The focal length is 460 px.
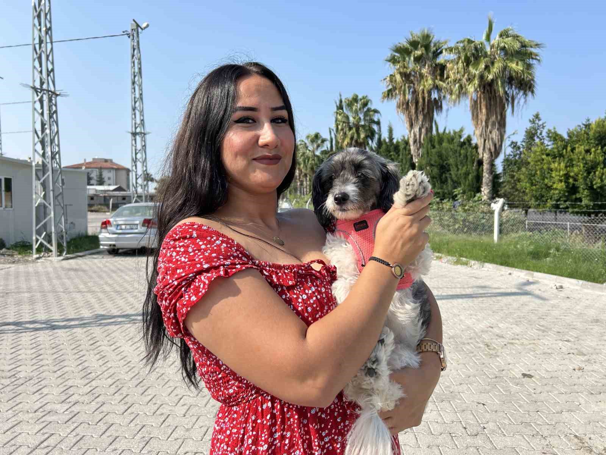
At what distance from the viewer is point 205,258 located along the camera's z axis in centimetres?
141

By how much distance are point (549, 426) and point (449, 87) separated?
77.5ft

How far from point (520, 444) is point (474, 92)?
22.0 meters

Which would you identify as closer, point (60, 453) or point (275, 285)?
point (275, 285)

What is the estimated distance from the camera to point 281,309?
4.43ft

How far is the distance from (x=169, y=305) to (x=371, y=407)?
855 millimetres

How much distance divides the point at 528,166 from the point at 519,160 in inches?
629

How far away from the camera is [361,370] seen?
6.00 feet

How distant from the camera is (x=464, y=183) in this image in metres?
27.2

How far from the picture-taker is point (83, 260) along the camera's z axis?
1647cm

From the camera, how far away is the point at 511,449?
386 cm

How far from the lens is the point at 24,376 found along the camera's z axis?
5.57 m

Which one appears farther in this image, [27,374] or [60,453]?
[27,374]

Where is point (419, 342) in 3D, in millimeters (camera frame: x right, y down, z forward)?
(524, 520, 2096)

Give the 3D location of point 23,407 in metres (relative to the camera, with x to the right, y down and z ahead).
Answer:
(-2.83, 1.82, 4.70)

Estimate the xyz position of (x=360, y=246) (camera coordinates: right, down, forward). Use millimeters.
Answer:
(275, 91, 2207)

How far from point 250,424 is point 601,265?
12931 millimetres

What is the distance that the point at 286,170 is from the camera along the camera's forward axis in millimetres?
1812

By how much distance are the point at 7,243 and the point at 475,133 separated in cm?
2215

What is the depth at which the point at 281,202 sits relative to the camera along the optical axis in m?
2.93

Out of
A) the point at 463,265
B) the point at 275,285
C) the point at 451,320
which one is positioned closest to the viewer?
the point at 275,285

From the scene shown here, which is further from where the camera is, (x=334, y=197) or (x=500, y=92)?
(x=500, y=92)

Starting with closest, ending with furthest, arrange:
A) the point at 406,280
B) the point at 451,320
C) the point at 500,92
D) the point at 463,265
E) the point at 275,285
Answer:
the point at 275,285
the point at 406,280
the point at 451,320
the point at 463,265
the point at 500,92
